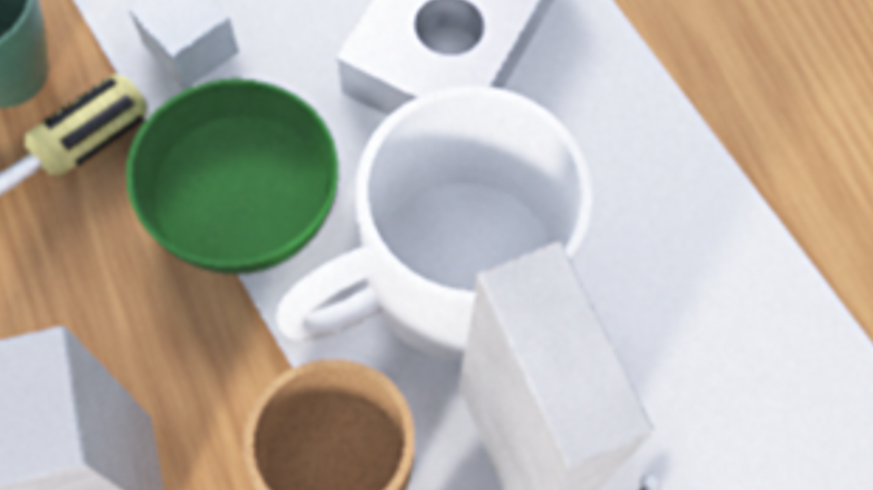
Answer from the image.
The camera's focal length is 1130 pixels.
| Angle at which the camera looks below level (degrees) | 69 |
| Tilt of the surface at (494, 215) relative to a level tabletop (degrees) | 0 |
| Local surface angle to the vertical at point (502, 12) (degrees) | 90 |
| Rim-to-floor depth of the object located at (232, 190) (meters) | 0.021 |
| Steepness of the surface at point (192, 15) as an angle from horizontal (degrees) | 0 |
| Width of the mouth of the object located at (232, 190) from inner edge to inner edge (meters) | 0.077 |
